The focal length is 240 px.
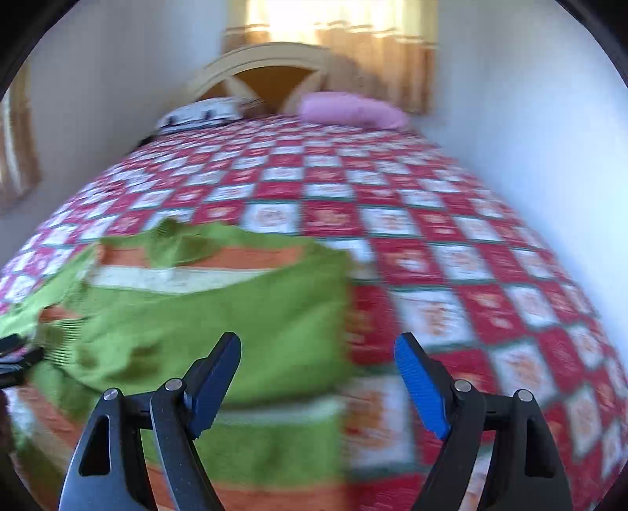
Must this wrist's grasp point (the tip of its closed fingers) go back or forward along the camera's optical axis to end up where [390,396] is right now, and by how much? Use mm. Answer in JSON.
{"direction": "forward", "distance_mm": 30}

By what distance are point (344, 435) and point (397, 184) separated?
466mm

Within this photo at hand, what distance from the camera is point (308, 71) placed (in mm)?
1120

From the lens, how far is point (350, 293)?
0.24m

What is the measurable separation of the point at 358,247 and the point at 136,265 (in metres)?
0.29

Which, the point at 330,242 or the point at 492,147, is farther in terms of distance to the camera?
the point at 492,147

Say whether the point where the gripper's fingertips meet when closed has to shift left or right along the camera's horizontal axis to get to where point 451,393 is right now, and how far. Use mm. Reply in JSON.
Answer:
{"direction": "right", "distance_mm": 44}

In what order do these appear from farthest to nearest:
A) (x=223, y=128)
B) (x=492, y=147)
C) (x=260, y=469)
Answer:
(x=492, y=147)
(x=223, y=128)
(x=260, y=469)

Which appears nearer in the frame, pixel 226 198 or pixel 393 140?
pixel 226 198

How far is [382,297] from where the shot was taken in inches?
9.42

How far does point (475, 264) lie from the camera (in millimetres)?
288

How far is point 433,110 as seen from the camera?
4.074 feet

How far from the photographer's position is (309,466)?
4.28 inches

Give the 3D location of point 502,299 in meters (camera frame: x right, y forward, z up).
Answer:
(0.235, 0.238, -0.036)

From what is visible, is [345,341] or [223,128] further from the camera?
[223,128]

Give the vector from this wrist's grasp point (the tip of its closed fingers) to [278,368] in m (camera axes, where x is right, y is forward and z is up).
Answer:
(-0.027, 0.029, -0.031)

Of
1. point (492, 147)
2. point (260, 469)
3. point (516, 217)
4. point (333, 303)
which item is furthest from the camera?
point (492, 147)

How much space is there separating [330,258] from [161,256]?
0.21 m

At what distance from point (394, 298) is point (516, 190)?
1612 mm

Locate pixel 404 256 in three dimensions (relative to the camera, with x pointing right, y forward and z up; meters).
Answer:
(0.111, 0.290, 0.018)

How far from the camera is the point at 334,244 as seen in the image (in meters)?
0.30

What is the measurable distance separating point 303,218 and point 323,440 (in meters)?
0.28

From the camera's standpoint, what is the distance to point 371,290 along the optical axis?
245 mm

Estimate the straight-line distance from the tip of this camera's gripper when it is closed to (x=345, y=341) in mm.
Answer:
56

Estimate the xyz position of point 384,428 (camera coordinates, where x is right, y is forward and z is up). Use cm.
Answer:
(4.7, 13.8, -10.9)

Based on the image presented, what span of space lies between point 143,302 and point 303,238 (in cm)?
19.8

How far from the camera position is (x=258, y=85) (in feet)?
3.84
